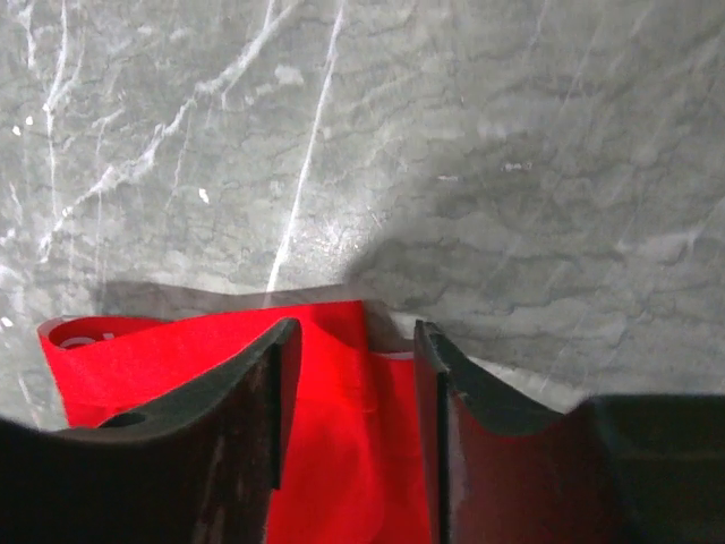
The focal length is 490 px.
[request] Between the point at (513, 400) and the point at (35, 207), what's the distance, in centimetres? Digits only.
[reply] 21.7
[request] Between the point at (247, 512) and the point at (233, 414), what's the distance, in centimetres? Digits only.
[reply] 2.3
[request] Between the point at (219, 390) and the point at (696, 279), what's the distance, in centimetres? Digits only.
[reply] 10.9
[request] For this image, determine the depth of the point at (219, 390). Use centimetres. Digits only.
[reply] 9.1
